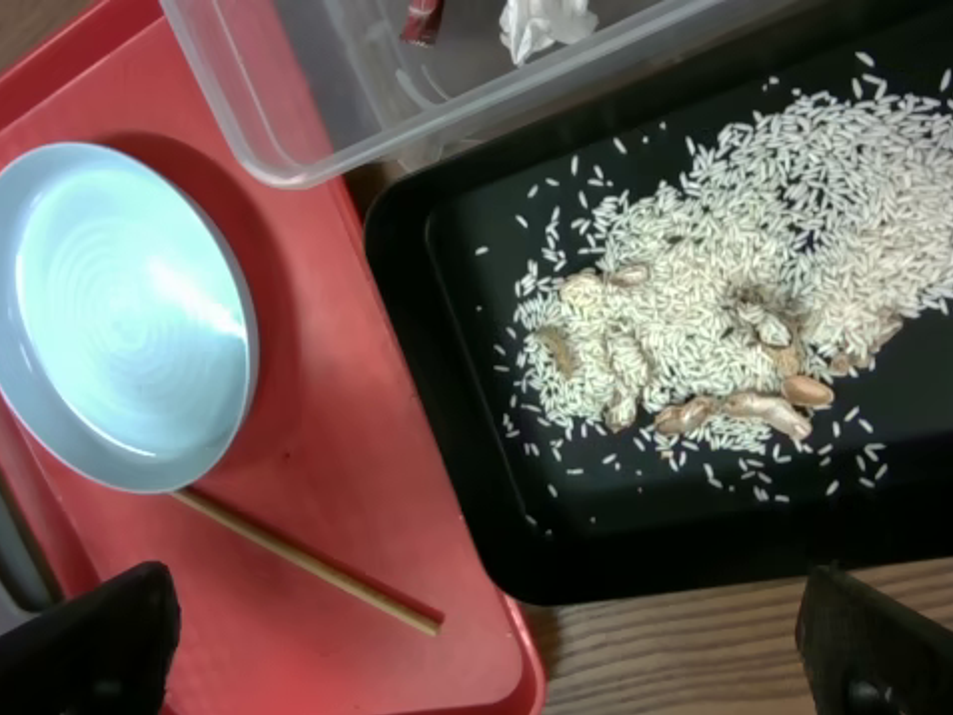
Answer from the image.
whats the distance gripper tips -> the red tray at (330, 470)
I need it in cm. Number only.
25.7
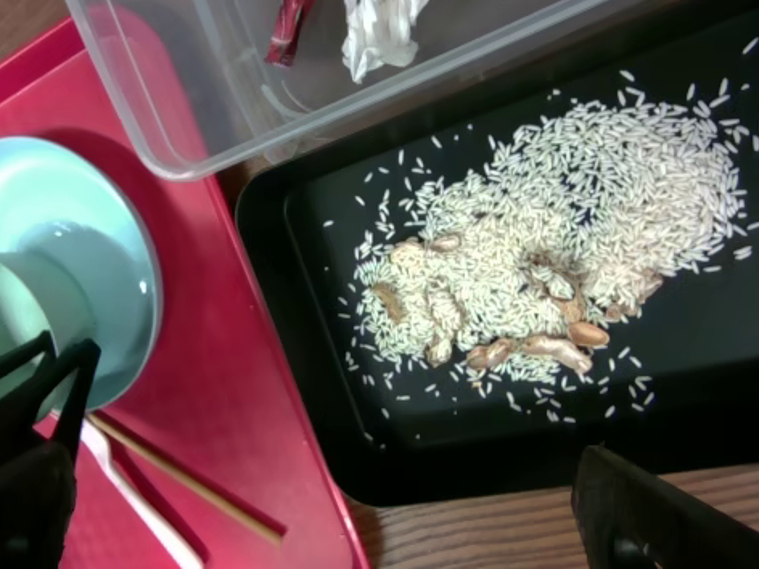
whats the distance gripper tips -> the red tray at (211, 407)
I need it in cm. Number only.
26.3
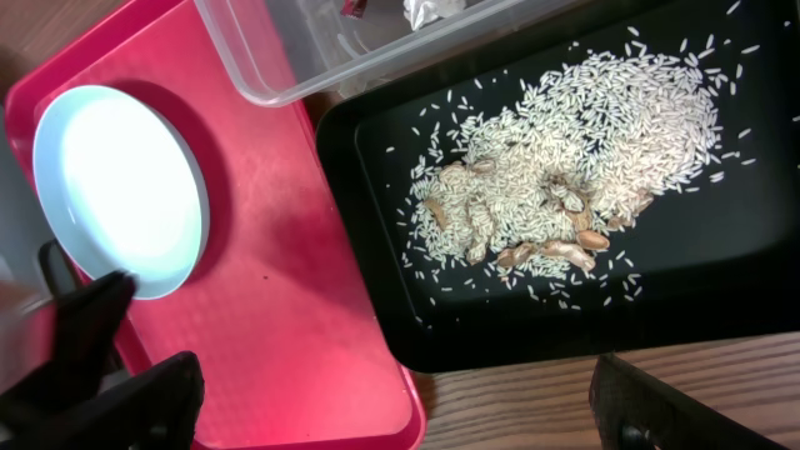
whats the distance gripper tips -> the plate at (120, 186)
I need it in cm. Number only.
36.6
